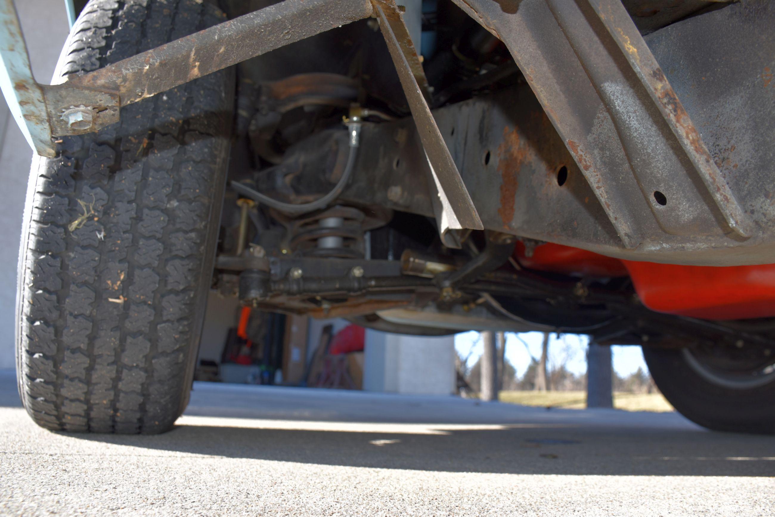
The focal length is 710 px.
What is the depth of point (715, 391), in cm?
142.9
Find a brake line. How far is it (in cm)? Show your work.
Location: (320, 201)
Endpoints: (267, 205), (357, 153)
Apparent size = √((357 − 267)² + (205 − 153)²) = 104 px
Actual size ≈ 14.8 cm
Distance from the camera = focal length × actual size / apparent size = 710 × 14.8 / 104 = 101.0 cm
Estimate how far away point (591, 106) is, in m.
0.69
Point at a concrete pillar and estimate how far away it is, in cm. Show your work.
Location: (408, 363)
Endpoints: (363, 359), (454, 368)
Apparent size = √((454 − 363)² + (368 − 359)²) = 91 px
Actual size ≈ 61.7 cm
Distance from the camera = focal length × actual size / apparent size = 710 × 61.7 / 91 = 481.4 cm
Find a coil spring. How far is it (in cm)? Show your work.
Location: (329, 233)
Endpoints: (291, 237), (363, 230)
Apparent size = √((363 − 291)² + (237 − 230)²) = 72 px
Actual size ≈ 11.2 cm
Distance from the camera = focal length × actual size / apparent size = 710 × 11.2 / 72 = 110.4 cm
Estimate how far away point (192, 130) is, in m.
0.84
